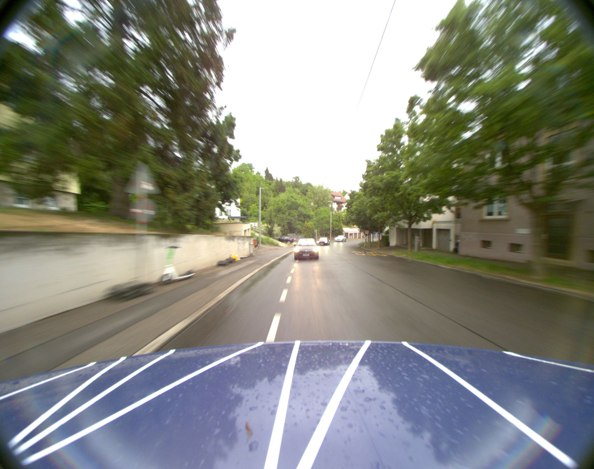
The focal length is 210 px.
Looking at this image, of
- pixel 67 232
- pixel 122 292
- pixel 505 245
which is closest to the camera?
pixel 122 292

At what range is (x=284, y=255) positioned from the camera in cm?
1894

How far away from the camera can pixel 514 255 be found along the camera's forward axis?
38.5 ft

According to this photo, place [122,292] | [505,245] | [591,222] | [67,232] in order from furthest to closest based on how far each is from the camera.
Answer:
[505,245] → [591,222] → [67,232] → [122,292]

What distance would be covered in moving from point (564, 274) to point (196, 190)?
1527cm

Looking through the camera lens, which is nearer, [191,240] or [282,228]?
[191,240]

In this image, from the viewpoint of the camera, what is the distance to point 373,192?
16.3 m

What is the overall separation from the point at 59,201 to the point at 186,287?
15.6 metres

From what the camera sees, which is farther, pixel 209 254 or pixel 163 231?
pixel 209 254

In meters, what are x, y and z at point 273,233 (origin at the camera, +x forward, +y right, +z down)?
(36.57, -4.27, -0.66)

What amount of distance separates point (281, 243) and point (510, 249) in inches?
1073

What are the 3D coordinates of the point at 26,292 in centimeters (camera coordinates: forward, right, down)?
(335, -437, 89)

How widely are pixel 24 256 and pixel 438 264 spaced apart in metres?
15.3

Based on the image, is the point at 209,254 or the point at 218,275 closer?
the point at 218,275

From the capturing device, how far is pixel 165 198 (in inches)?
291

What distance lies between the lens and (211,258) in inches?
391

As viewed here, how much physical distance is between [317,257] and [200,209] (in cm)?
849

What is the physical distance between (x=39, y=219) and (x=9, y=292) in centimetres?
495

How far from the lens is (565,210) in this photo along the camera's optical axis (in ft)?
31.8

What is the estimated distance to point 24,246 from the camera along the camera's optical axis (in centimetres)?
334

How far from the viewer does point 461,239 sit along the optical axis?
15530 mm

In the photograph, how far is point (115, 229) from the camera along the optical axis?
724 centimetres

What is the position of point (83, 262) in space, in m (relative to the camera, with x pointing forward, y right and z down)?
(4.24, -4.38, 0.51)
